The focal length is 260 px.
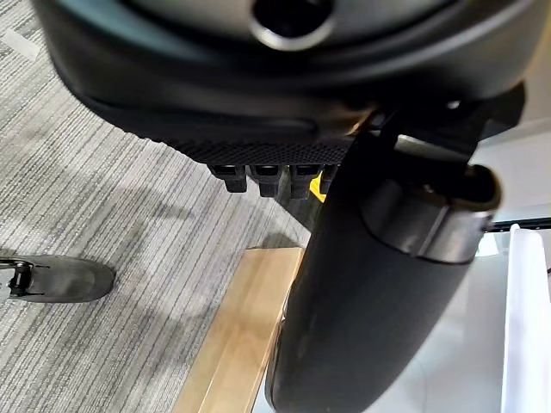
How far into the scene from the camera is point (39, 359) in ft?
1.30

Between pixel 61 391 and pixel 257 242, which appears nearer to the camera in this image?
pixel 61 391

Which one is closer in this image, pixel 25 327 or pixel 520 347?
pixel 520 347

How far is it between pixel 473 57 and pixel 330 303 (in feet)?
0.21

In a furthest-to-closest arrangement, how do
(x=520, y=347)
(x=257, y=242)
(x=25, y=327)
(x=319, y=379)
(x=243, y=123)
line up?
1. (x=257, y=242)
2. (x=25, y=327)
3. (x=520, y=347)
4. (x=319, y=379)
5. (x=243, y=123)

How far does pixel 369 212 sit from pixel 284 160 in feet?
0.14

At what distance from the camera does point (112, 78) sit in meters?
0.05

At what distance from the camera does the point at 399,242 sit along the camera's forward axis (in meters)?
0.06

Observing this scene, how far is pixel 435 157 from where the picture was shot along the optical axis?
5.8cm

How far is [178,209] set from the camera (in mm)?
551

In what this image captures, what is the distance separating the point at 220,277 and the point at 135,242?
0.19m

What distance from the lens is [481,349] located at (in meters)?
0.23

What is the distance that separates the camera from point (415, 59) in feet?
0.14

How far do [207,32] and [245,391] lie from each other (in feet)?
1.56

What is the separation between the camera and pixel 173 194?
0.55 m

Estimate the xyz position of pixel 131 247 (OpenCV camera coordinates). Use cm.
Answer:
(-29.3, 5.9, 48.8)

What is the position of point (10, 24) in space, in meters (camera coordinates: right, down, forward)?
(-0.503, -0.347, 0.450)
